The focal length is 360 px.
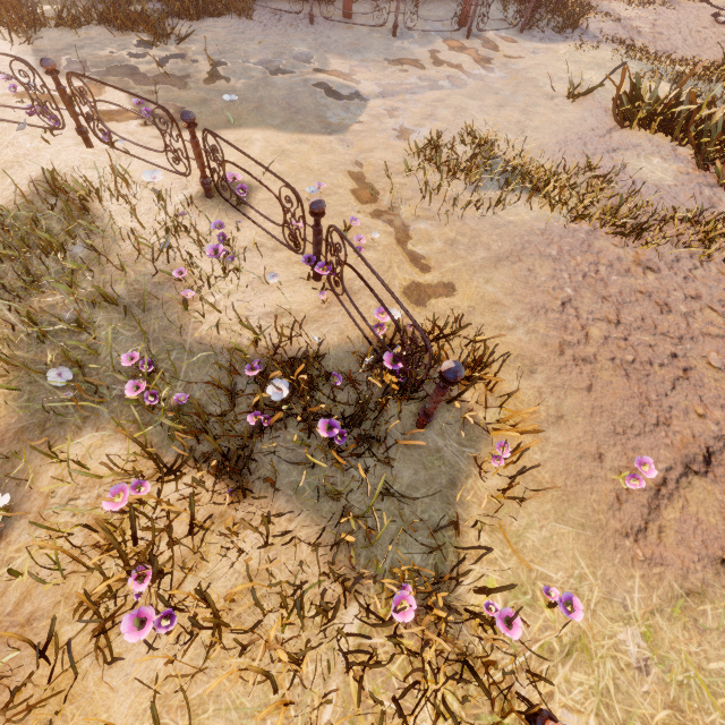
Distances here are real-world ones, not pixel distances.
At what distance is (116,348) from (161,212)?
6.35 ft

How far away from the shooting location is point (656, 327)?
420cm

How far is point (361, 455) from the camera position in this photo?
306 centimetres

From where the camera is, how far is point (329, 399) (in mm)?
3297

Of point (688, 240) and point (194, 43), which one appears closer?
point (688, 240)

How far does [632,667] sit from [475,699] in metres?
1.13

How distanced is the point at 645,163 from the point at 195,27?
9389mm

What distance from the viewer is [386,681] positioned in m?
2.27

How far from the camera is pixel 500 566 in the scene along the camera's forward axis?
106 inches

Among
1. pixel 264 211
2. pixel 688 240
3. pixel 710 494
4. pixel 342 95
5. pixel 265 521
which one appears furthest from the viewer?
pixel 342 95

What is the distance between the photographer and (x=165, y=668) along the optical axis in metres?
2.23

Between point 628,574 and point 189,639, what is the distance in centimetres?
310

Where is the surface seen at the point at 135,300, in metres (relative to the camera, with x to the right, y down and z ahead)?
(-2.24, -0.61, 3.57)

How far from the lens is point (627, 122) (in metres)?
7.13

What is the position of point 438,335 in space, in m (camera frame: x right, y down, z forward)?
(0.74, -0.26, 3.53)

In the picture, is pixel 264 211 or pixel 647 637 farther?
pixel 264 211

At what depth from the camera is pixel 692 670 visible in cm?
244

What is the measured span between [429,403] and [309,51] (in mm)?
8720

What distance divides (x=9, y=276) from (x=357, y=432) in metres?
4.11

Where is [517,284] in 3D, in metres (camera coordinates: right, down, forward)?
(1.89, -0.95, 4.44)

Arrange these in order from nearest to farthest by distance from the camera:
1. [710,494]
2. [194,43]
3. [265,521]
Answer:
[265,521] < [710,494] < [194,43]

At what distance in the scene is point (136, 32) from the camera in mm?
7285

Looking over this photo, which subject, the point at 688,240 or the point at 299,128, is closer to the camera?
the point at 688,240
